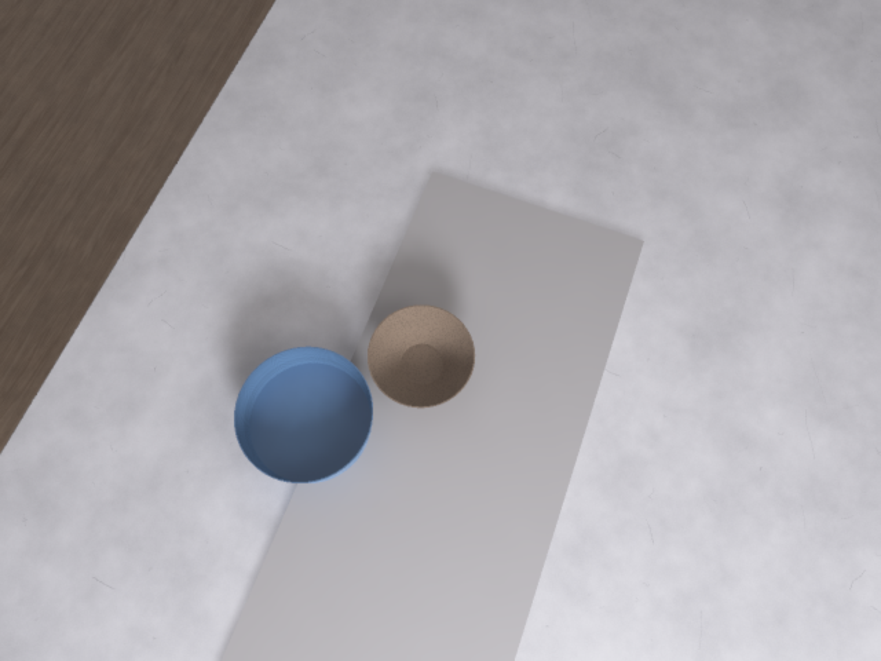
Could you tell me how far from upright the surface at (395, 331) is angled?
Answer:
about 44°
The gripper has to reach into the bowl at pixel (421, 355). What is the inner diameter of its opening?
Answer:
about 3.6 inches
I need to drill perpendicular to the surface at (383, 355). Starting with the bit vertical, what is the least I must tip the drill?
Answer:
about 45°
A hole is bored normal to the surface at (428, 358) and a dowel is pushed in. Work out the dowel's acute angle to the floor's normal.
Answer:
about 0°
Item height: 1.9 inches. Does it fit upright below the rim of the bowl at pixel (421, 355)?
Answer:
no
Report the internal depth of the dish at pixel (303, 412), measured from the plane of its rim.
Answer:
about 1.3 inches
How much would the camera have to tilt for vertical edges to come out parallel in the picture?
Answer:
about 71°
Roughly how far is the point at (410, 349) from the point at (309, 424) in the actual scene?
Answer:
about 4.4 inches
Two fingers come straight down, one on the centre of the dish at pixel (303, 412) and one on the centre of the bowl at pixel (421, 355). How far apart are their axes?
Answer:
about 4.3 inches
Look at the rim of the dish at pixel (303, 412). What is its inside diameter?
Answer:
about 4.5 inches
